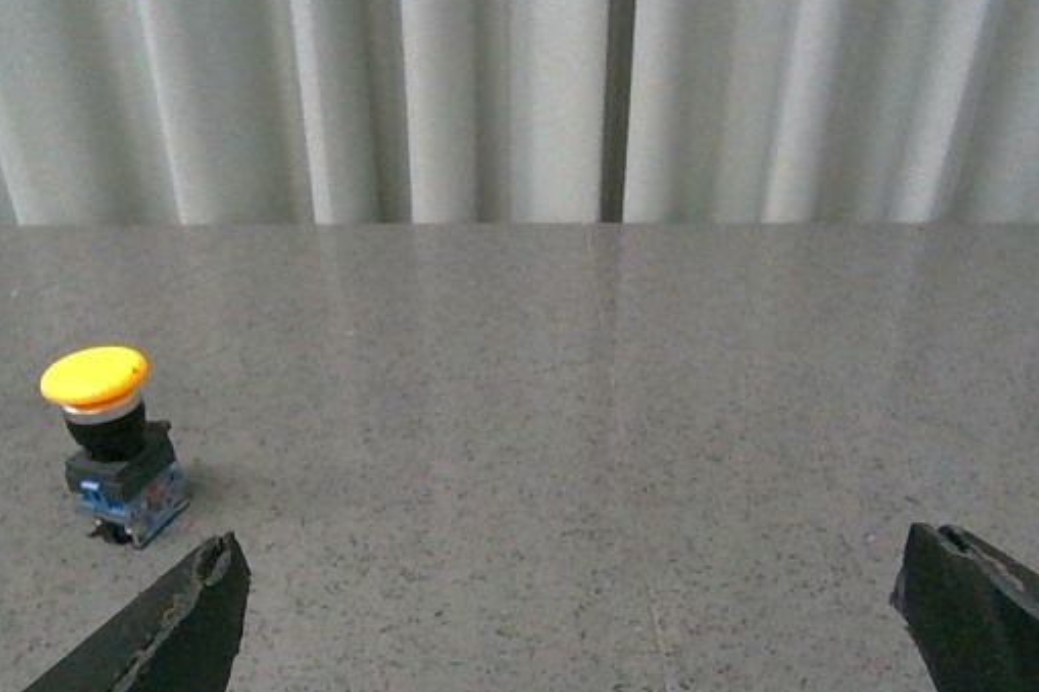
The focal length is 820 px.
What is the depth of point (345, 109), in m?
0.668
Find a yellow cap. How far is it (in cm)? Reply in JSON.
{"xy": [96, 378], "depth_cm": 31.4}
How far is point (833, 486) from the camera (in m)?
0.376
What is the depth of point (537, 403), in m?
0.440
